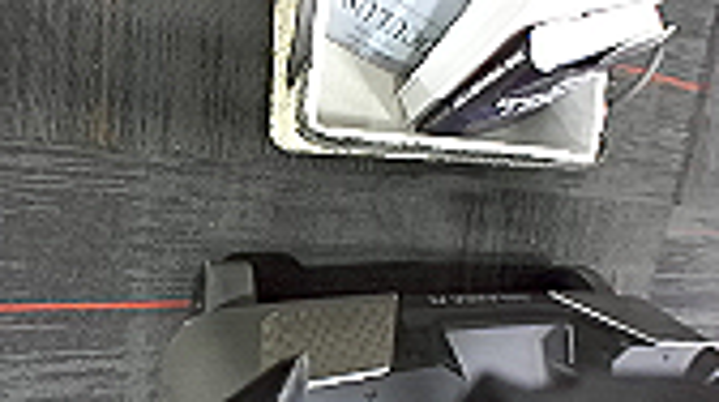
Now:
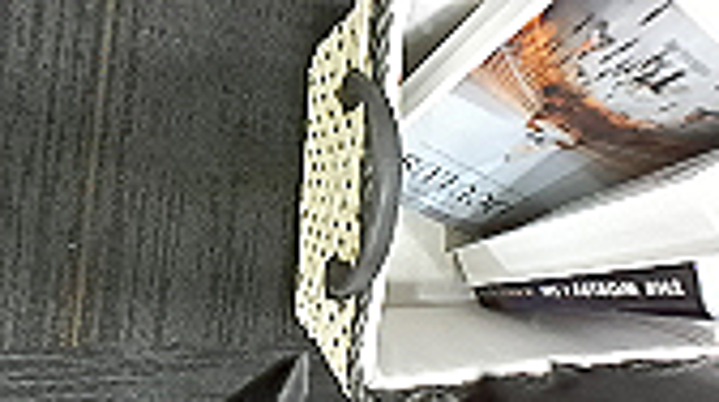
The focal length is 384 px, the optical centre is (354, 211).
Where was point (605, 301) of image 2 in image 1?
[488, 92]
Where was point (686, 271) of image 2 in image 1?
[525, 42]
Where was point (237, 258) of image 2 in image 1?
[223, 88]
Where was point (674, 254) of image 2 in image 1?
[513, 26]
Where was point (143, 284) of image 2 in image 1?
[150, 101]
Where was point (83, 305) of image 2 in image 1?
[107, 113]
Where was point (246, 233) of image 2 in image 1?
[230, 69]
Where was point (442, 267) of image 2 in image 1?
[391, 110]
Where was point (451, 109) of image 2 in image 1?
out of view
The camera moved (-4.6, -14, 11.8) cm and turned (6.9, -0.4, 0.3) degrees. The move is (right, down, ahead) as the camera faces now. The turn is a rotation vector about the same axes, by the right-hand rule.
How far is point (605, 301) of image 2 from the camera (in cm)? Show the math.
Same point in image 1: (488, 92)
Lens distortion: small
With the camera's turn undone = (488, 92) rotated by (-6.9, 0.4, -0.3) degrees = (487, 140)
Disparity in y = 140 - 301 = -161 px
Pixels from centre = 140 - 211 = -71 px
Depth = (focal length * move down - pixels from centre * move ahead) / disparity = (384 * (-14) - (-71) * 11.8) / (-161) = (-5376 - (-837.8)) / (-161) = -4538.2 / (-161) = 28.2 cm
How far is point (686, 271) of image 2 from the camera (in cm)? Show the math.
Same point in image 1: (525, 42)
Lens distortion: small
With the camera's turn undone = (525, 42) rotated by (-6.9, 0.4, -0.3) degrees = (520, 93)
Disparity in y = 93 - 271 = -178 px
Pixels from centre = 93 - 211 = -118 px
Depth = (focal length * move down - pixels from centre * move ahead) / disparity = (384 * (-14) - (-118) * 11.8) / (-178) = (-5376 - (-1392.4)) / (-178) = -3983.6 / (-178) = 22.4 cm
